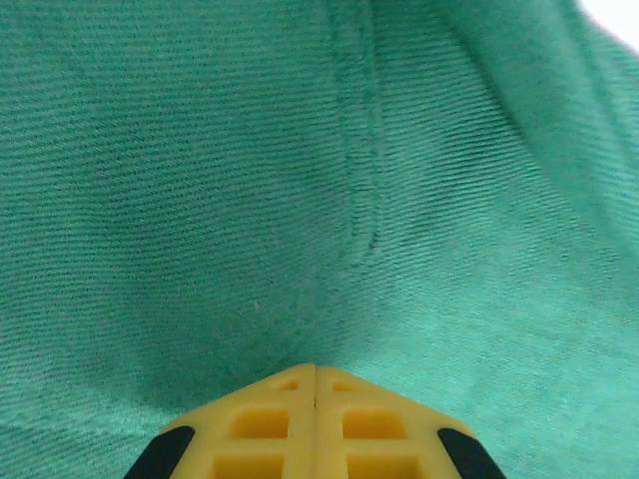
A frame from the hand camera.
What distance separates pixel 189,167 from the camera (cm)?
8.6 cm
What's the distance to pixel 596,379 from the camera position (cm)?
13.7 cm
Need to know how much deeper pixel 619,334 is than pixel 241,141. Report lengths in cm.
4.7 cm
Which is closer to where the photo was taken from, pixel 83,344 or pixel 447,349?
pixel 83,344
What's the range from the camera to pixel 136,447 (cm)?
10.2 cm
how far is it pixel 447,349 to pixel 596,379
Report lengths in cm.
6.4 cm
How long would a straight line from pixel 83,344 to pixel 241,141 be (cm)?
6.0 cm
